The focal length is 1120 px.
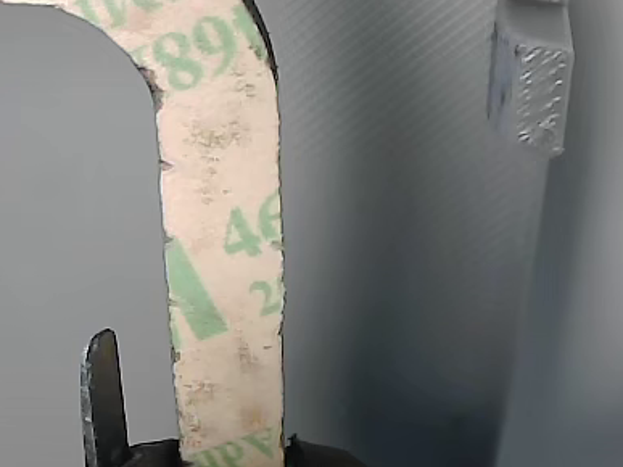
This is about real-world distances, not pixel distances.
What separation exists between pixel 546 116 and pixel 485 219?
0.032m

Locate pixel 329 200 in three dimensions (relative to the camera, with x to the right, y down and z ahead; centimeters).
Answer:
(0.2, -0.4, 15.1)

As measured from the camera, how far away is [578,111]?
186 mm

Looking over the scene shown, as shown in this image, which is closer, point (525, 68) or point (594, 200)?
point (525, 68)

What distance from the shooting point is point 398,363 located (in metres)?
0.160

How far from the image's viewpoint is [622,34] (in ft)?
0.585

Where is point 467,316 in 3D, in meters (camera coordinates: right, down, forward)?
(0.022, 0.011, 0.154)

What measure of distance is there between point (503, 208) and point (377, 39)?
0.028 meters

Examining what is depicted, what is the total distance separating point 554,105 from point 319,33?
3.7cm

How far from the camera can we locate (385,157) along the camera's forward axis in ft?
0.483

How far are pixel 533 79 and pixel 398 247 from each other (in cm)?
4.2

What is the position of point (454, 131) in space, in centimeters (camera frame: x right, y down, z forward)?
(1.9, -1.3, 14.3)

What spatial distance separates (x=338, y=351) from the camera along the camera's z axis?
16.1 centimetres

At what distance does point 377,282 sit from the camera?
0.509ft

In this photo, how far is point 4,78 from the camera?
15.3 cm

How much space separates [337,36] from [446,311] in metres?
0.041

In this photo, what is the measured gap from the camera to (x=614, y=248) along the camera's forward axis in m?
0.195

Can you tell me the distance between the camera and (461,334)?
0.155 m
